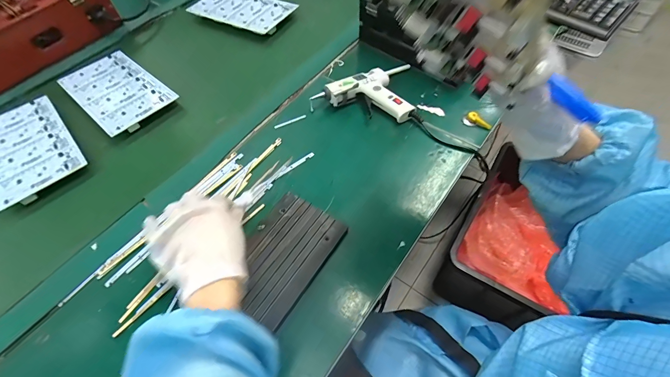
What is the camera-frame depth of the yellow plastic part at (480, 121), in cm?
50.2
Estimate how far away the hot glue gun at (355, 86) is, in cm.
53.5
